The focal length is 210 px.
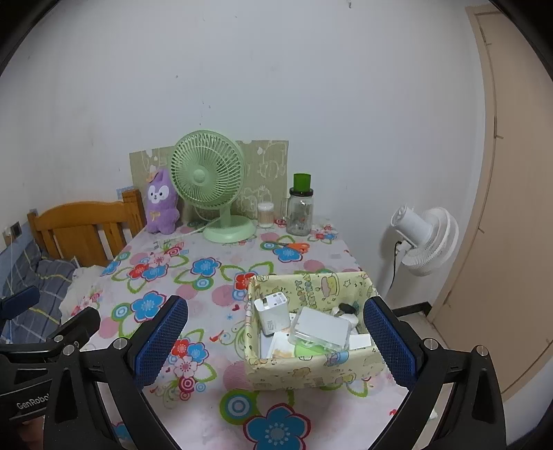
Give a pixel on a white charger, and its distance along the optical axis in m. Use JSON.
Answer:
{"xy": [273, 316], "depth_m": 0.294}

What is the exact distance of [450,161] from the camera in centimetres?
70.1

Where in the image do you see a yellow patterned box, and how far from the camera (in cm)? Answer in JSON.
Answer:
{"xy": [312, 372], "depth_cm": 20.4}

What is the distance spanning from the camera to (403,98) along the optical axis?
22.90 inches

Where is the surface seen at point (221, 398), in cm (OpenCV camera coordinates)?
(-7.5, 22.4, 22.7)

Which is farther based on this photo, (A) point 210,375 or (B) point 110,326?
(B) point 110,326

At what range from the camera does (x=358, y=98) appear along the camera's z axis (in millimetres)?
592

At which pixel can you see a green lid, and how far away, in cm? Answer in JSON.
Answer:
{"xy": [302, 182], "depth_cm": 59.0}

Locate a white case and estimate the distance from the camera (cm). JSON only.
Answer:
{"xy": [323, 328], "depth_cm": 27.4}

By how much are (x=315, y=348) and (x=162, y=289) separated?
0.349 metres

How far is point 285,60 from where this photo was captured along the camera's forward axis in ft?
1.711

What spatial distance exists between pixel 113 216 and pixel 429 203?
137.6 centimetres

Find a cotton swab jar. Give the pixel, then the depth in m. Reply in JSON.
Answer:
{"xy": [266, 214], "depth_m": 0.690}

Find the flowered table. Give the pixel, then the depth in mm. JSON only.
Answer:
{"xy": [207, 276], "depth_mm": 473}

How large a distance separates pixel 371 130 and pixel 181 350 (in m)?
0.847

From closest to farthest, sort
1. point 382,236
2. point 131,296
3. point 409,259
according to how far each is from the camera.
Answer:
1. point 131,296
2. point 409,259
3. point 382,236

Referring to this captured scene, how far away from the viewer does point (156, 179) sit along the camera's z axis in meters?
0.635

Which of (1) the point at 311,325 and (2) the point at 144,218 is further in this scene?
(2) the point at 144,218

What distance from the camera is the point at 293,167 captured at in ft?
2.311

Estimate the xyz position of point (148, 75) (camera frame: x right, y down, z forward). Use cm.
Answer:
(-44.7, -56.7, 48.5)

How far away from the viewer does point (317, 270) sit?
0.501 m

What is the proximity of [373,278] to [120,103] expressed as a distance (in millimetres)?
1350

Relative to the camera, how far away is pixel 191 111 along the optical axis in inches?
22.92
